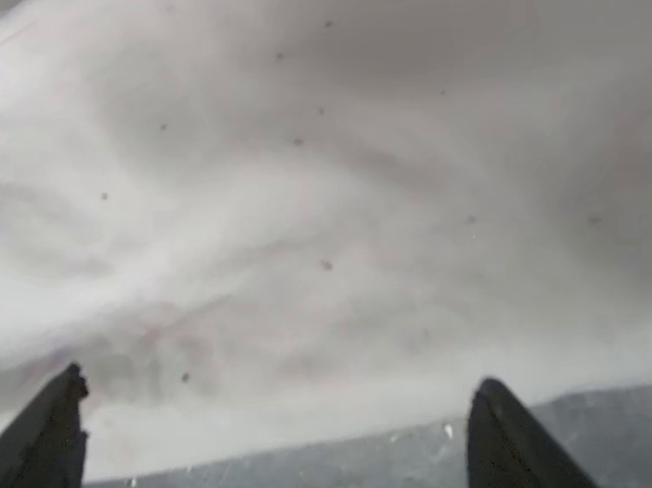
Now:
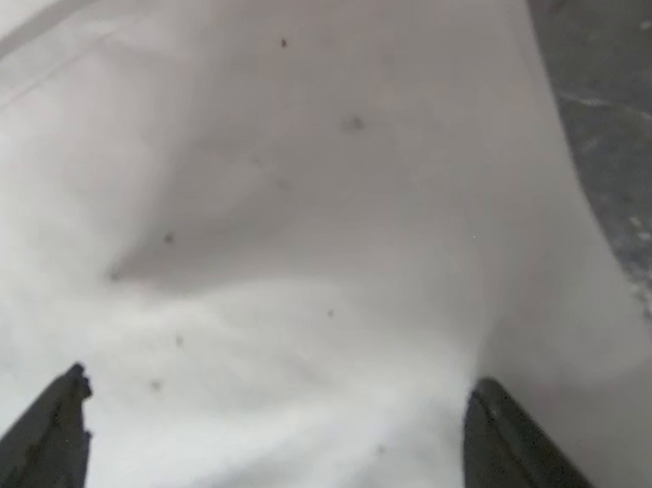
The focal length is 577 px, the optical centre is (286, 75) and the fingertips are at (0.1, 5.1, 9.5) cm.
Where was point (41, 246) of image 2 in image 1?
[227, 31]
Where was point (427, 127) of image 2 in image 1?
out of view
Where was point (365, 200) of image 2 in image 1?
[480, 1]
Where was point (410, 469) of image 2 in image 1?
[495, 228]
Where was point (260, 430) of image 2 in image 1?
[377, 183]
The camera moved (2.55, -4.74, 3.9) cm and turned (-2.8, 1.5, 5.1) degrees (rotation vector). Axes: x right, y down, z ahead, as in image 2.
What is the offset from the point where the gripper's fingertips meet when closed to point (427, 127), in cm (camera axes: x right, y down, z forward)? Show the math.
In image 1: out of view, so can't triangulate
Estimated depth ≈ 10.0 cm
Right of the camera = (x − centre x) × depth ÷ focal length = (427 − 286) × 10.0 ÷ 577 = 2.4 cm
Down from the camera = (y − centre y) × depth ÷ focal length = (127 − 75) × 10.0 ÷ 577 = 0.9 cm
Offset = (right, down, depth) − fingertips = (2.4, 0.9, 10.0) − (0.1, 5.1, 9.5) = (2.3, -4.2, 0.5) cm
Between the fingers? no
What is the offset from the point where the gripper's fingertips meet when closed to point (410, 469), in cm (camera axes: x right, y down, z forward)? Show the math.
In image 1: (495, 228)
Lens distortion: small
Without the rotation = (495, 228) rotated by (2.8, -1.5, -5.1) degrees = (487, 179)
Shift in y = 179 − 469 = -290 px
Pixels from centre = 179 − 75 = 104 px
Depth = (focal length × move down − pixels from centre × move ahead) ÷ shift = (577 × (-4.74) − 104 × 3.9) ÷ (-290) = (-2734.98 − 405.6) ÷ (-290) = -3140.58 ÷ (-290) = 10.8 cm
Right of the camera ≈ 2.3 cm
Down from the camera ≈ 6.9 cm
Offset = (right, down, depth) − fingertips = (2.3, 6.9, 10.8) − (0.1, 5.1, 9.5) = (2.2, 1.8, 1.3) cm
Between the fingers? no
